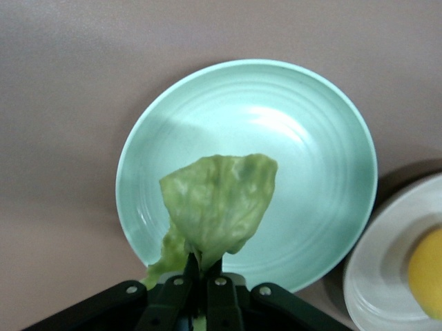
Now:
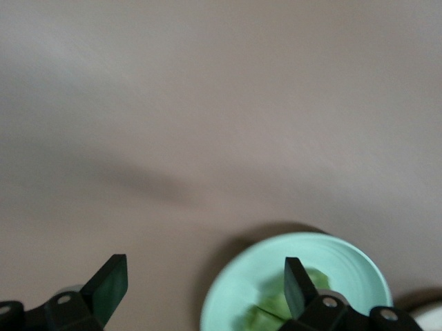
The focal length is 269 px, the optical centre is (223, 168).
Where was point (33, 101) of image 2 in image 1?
out of view
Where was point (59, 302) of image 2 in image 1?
on the gripper
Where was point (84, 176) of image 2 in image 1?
out of view
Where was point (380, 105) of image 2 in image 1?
out of view
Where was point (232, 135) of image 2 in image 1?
out of view
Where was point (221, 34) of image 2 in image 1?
out of view
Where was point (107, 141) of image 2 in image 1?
out of view
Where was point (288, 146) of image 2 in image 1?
out of view
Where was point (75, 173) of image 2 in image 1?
out of view
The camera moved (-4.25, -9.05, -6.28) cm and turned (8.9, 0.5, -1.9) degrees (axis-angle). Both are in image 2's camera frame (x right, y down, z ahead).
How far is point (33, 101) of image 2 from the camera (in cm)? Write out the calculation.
Same point in image 1: out of view, so can't triangulate
Depth ≈ 23.4 cm
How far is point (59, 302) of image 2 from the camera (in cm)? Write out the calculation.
Same point in image 1: it moves with the camera, so can't triangulate
Depth ≈ 10.2 cm
